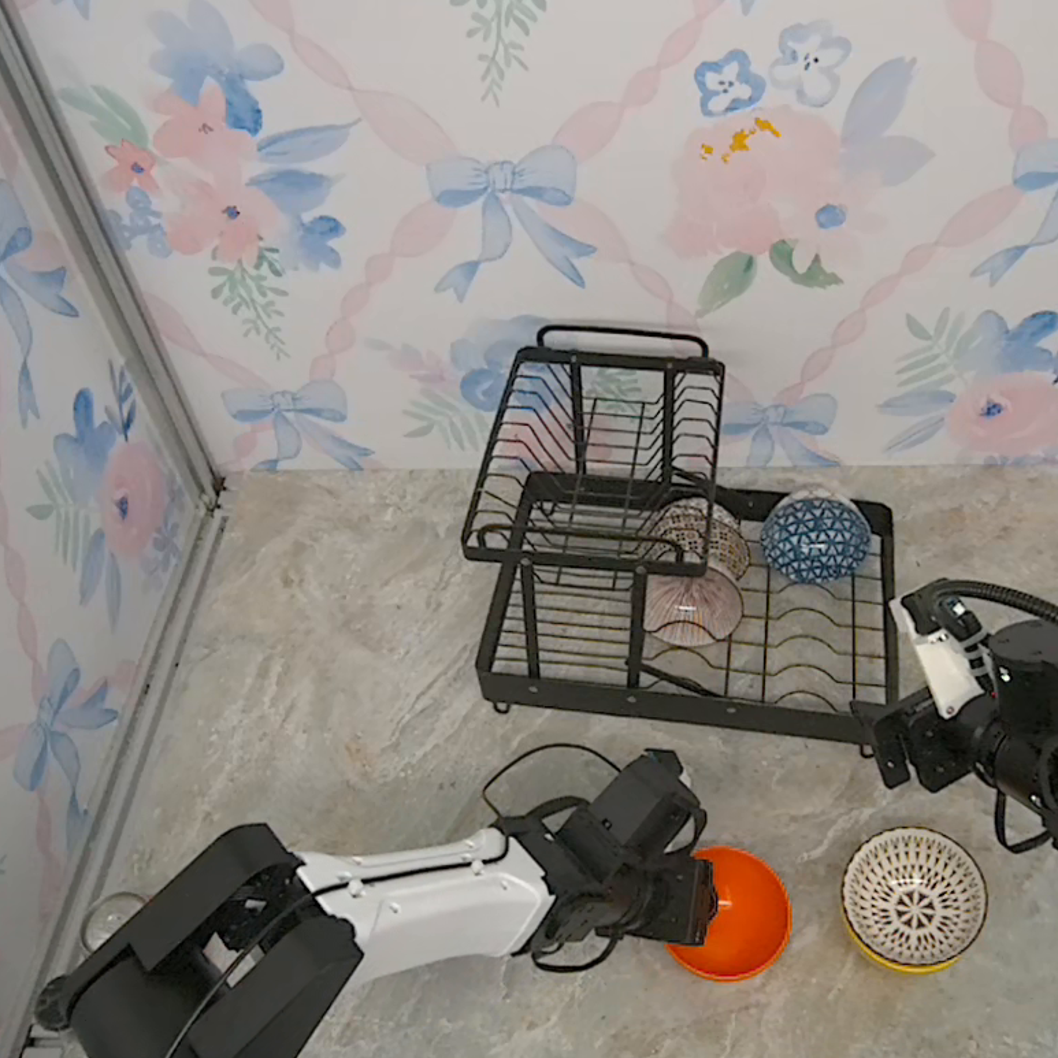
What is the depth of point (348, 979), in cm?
46.0
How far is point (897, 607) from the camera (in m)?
0.728
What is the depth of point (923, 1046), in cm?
83.2
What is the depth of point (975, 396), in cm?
118.3
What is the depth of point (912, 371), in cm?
115.6
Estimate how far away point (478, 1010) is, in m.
0.845
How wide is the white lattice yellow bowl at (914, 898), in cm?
12.4
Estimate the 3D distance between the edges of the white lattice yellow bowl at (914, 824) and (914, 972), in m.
0.118
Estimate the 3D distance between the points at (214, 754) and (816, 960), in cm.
59.8
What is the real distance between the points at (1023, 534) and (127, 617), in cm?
100.5
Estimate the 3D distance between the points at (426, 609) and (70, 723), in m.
0.356
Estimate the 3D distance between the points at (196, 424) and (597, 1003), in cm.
80.3
